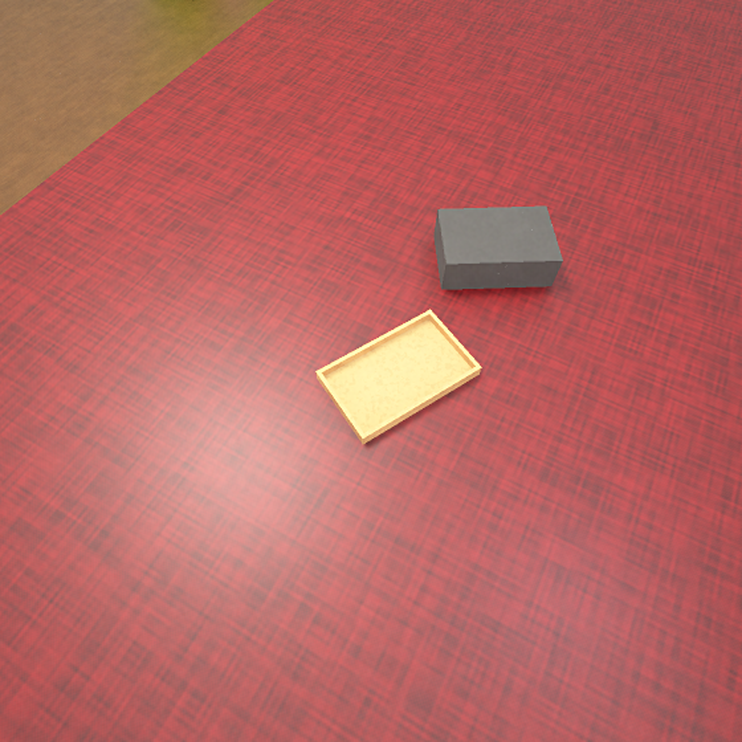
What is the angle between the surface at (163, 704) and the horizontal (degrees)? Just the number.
0
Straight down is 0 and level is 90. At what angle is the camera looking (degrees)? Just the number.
31
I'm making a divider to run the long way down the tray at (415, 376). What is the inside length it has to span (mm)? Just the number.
110
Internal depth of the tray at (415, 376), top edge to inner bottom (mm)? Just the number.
8
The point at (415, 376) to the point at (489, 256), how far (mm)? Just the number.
128
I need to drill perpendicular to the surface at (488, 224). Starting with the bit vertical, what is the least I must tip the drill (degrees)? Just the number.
0
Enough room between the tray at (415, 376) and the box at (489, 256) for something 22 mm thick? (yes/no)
Yes
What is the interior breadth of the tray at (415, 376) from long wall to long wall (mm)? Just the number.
65
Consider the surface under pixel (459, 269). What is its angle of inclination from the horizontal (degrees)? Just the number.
88
